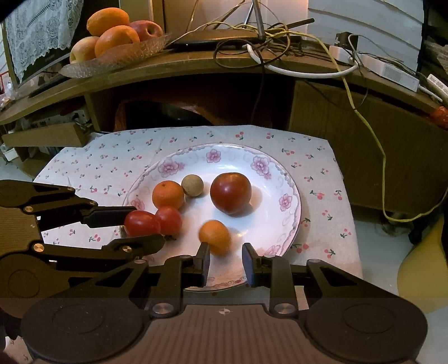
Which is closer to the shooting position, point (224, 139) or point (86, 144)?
point (224, 139)

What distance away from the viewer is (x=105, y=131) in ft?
1.325

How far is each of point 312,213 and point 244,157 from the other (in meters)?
0.105

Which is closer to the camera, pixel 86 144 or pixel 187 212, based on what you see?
pixel 187 212

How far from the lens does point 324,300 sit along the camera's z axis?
0.056 metres

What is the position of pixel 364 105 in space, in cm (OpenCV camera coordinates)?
(21.8, -14.4, 25.1)

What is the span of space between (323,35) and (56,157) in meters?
0.761

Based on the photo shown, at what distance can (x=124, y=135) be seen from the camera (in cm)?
36.9

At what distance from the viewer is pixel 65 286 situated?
0.072 m

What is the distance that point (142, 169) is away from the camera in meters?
0.296

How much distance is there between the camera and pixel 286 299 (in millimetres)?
60

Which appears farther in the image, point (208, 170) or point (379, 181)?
point (379, 181)

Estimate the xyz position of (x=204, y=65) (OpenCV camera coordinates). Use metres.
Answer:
(-0.031, -0.196, 0.265)

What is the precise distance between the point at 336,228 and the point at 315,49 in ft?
1.720

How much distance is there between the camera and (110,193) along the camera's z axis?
267mm

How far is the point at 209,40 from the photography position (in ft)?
1.059

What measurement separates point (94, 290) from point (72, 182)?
0.329 meters
